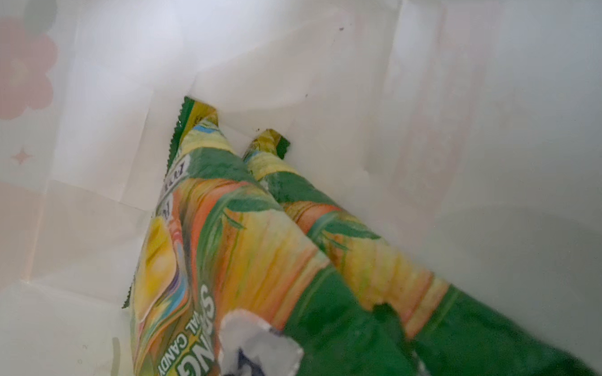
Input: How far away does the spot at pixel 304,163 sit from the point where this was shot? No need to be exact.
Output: That's 16 cm.
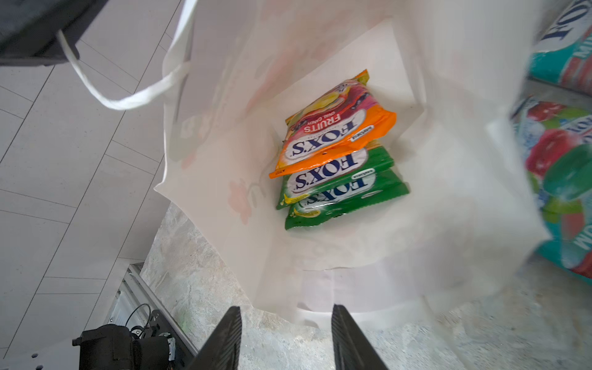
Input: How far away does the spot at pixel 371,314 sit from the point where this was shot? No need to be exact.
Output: That's 16 cm.
